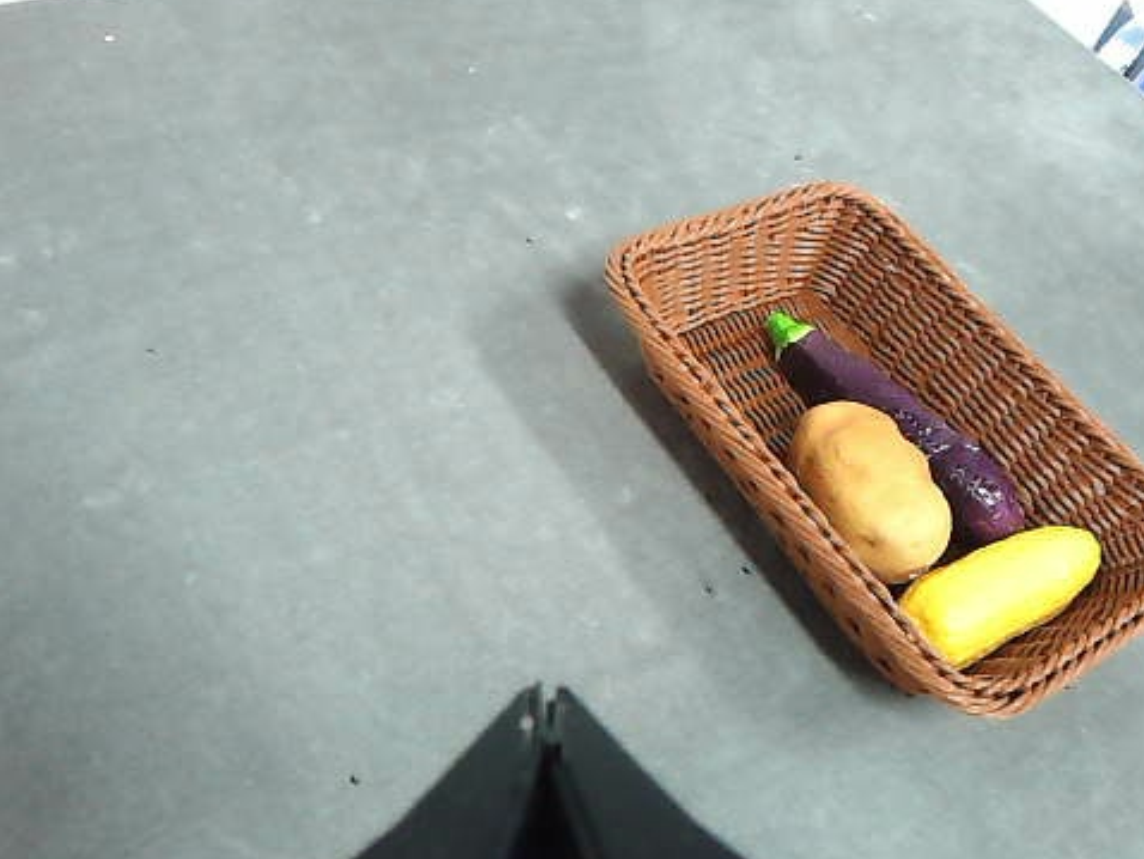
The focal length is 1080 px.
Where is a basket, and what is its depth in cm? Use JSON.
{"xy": [700, 281], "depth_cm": 59.0}
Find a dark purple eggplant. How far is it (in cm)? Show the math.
Pixel: (826, 372)
Edge pixels: (772, 314), (1013, 532)
Size in pixels = sqrt((1013 - 772)**2 + (532 - 314)**2) = 325 px
Real size ~ 17.4 cm
Distance from the camera = focal length * real size / size in pixels = 1080 * 17.4 / 325 = 57.8 cm
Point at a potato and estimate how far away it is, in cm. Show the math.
Pixel: (858, 467)
Edge pixels: (812, 407), (933, 561)
Size in pixels = sqrt((933 - 812)**2 + (561 - 407)**2) = 196 px
Real size ~ 9.4 cm
Distance from the camera = focal length * real size / size in pixels = 1080 * 9.4 / 196 = 51.8 cm
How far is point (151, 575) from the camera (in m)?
0.465
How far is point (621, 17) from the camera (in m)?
0.803
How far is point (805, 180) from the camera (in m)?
0.733
